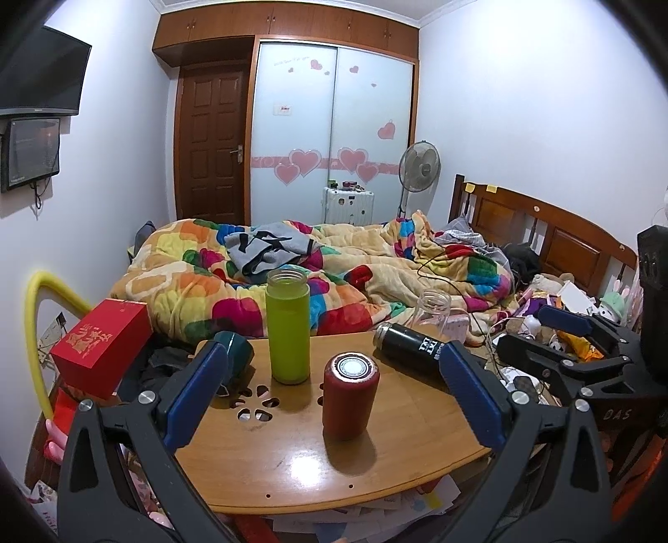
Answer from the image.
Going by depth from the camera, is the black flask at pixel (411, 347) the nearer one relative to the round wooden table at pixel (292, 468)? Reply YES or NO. NO
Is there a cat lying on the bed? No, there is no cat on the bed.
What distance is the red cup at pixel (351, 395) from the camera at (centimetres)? 24.3 centimeters
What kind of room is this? A cluttered bedroom
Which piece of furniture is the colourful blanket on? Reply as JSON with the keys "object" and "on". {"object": "colourful blanket", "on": "bed"}
